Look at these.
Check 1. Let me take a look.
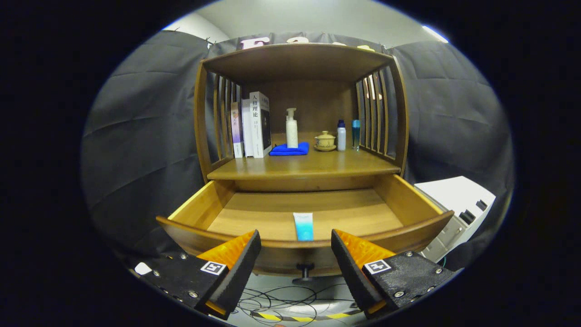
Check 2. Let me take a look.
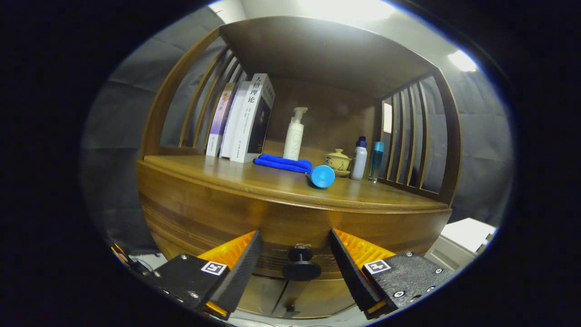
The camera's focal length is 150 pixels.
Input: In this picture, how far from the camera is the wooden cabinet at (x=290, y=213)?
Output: about 14.2 centimeters
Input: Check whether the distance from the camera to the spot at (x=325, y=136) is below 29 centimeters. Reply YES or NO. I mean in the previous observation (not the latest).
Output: NO
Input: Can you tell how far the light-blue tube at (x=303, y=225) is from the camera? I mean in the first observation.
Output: about 31.3 centimeters
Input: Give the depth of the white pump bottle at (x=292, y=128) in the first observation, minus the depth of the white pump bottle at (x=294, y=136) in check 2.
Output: 16.1 centimeters
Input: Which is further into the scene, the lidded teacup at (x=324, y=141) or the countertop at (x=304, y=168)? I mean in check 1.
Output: the lidded teacup
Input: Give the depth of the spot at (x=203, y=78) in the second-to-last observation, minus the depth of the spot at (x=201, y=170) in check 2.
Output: 11.0 centimeters
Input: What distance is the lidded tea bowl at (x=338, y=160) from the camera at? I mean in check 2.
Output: about 37.9 centimeters
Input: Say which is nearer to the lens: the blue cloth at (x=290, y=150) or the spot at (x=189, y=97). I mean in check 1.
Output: the blue cloth at (x=290, y=150)
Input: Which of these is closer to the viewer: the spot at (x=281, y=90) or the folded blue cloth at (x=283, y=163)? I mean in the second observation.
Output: the folded blue cloth at (x=283, y=163)
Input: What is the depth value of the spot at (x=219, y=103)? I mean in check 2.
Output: about 31.5 centimeters
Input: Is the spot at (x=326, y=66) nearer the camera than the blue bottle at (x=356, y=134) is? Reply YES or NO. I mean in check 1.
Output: YES
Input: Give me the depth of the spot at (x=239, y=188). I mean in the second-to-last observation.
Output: about 48.5 centimeters
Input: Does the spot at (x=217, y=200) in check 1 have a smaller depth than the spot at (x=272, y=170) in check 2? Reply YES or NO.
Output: NO
